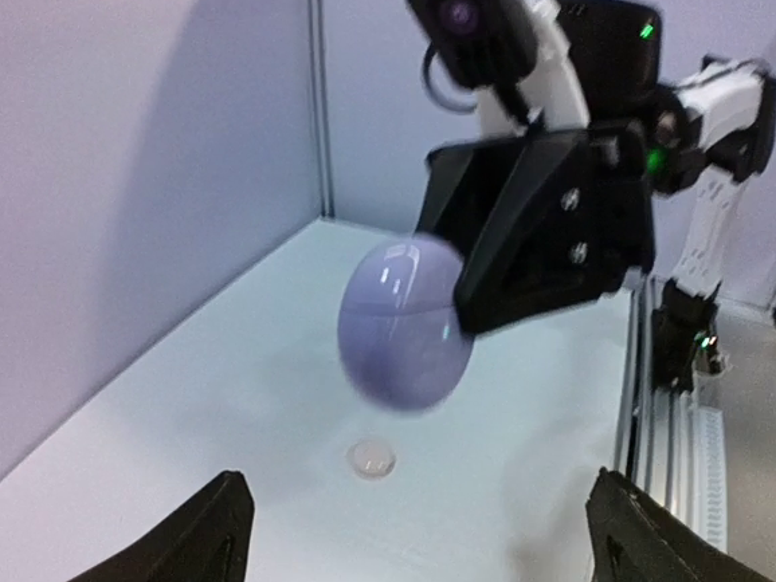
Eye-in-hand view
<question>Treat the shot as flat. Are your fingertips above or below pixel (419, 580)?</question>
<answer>Above.</answer>
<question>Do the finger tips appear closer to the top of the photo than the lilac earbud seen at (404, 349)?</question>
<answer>No.</answer>
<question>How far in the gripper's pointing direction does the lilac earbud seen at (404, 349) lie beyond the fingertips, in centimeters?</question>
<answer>4.0 centimeters.</answer>
